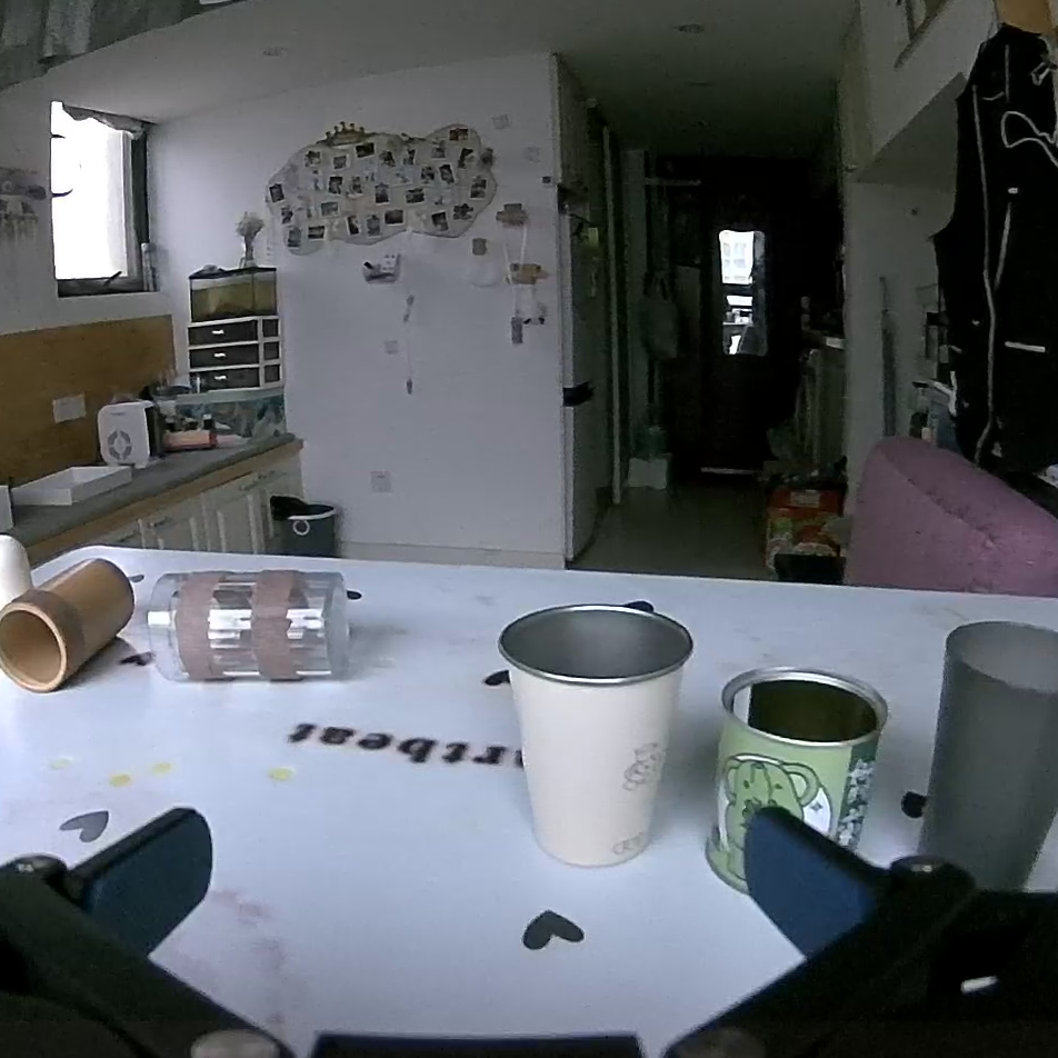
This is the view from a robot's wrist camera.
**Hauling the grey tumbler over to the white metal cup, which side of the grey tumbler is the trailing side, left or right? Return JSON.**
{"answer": "right"}

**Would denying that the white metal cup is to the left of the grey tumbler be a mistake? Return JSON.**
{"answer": "yes"}

